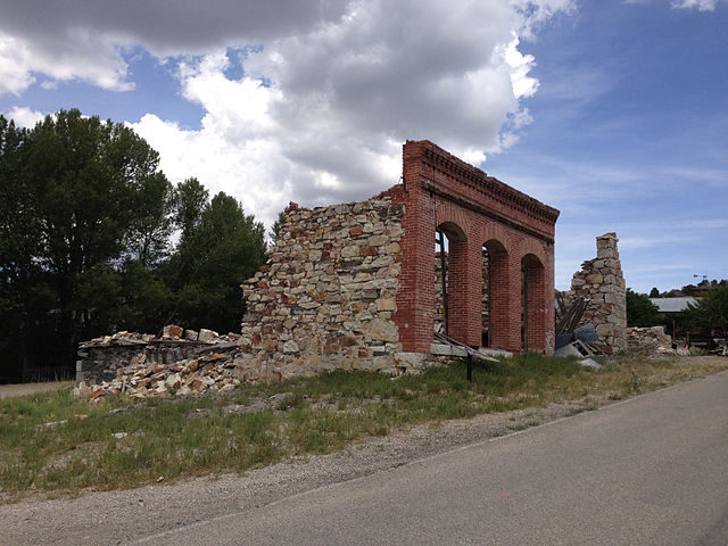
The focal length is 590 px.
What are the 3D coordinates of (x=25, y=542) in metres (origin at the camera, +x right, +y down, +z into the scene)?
(-2.65, 2.11, 4.61)

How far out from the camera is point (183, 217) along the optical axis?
122 feet

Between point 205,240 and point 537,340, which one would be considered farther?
point 205,240

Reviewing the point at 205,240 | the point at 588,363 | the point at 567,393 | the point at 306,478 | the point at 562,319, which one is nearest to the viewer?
the point at 306,478

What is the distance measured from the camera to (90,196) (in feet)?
91.5

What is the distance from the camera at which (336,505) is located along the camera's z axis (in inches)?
201

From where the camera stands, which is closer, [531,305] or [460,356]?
[460,356]

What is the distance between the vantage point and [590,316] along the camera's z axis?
76.9 feet

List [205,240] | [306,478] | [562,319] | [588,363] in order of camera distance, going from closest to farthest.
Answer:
[306,478]
[588,363]
[562,319]
[205,240]

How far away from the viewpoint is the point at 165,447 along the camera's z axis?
7.46 metres

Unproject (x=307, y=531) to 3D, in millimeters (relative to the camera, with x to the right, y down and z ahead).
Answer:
(-426, 1960, 4465)

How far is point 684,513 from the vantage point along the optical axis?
4.72 meters

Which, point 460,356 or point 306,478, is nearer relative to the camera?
point 306,478

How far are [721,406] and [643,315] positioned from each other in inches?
2258

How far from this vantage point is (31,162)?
28172mm

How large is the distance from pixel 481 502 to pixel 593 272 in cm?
2060

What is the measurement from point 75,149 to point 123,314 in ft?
27.9

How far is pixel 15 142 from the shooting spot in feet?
97.2

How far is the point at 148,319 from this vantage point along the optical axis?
31719mm

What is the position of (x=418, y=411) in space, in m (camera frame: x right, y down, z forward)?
(0.89, 2.27, 9.68)

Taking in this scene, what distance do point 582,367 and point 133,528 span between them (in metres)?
13.9

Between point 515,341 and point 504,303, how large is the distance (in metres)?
1.19

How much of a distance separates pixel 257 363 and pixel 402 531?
11.3 meters
